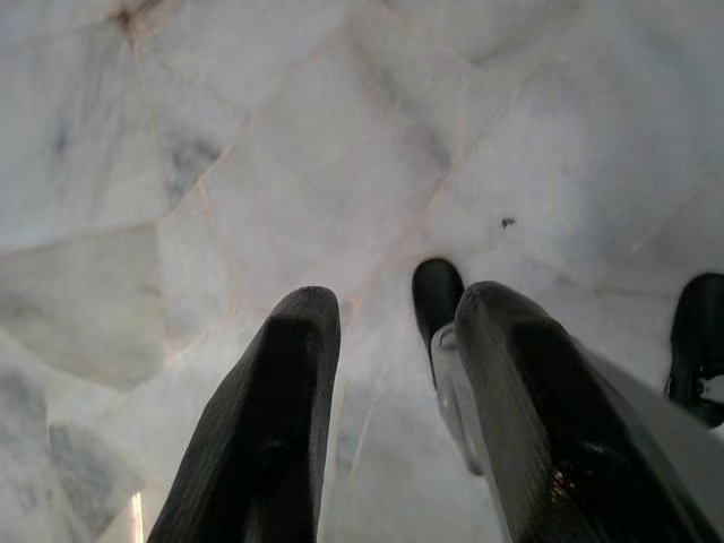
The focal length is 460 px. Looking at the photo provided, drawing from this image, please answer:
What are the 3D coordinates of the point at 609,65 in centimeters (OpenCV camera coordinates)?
(32.5, -27.5, 60.5)

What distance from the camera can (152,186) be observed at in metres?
0.714

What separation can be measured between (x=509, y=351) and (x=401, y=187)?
0.597m

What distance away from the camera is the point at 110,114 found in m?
0.723

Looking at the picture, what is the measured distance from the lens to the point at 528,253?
0.630 meters

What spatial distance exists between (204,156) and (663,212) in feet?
2.140

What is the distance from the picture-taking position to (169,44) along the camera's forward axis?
70.0cm

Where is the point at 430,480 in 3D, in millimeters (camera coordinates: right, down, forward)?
(97, 303, 669)

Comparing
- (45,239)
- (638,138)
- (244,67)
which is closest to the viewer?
(638,138)

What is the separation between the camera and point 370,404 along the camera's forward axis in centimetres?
67.5

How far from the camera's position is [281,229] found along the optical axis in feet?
2.244

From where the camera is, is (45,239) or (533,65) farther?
(45,239)

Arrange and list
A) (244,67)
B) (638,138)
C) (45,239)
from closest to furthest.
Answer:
(638,138) < (244,67) < (45,239)

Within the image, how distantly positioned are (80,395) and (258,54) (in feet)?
2.025

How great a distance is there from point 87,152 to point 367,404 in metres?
0.593

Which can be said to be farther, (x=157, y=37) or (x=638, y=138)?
(x=157, y=37)

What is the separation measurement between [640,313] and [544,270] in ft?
0.454

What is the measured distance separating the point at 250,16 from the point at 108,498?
0.804m

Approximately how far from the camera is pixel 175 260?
0.715 metres

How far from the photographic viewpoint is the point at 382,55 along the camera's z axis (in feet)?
2.128

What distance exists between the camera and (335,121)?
663 millimetres

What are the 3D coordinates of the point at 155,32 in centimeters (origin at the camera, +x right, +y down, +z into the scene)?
(-32.0, -37.0, 70.3)

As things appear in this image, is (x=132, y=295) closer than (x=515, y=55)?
No
